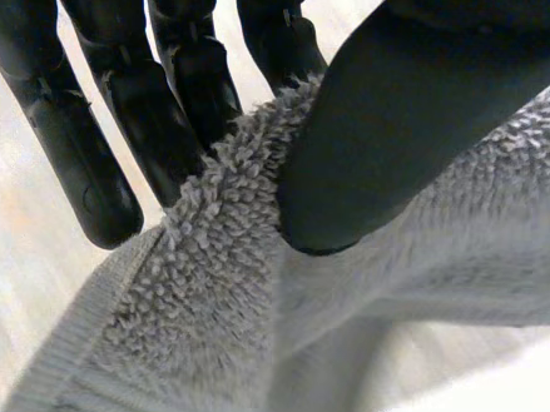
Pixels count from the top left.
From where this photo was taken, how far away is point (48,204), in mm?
Estimated at 583 mm.
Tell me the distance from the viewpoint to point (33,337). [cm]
Roughly 55.8 cm from the viewpoint.
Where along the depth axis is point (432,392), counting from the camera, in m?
Around 0.634 m.
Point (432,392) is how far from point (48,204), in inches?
Around 21.3 in, point to point.
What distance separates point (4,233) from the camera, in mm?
About 570 mm.
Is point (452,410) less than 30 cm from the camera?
no
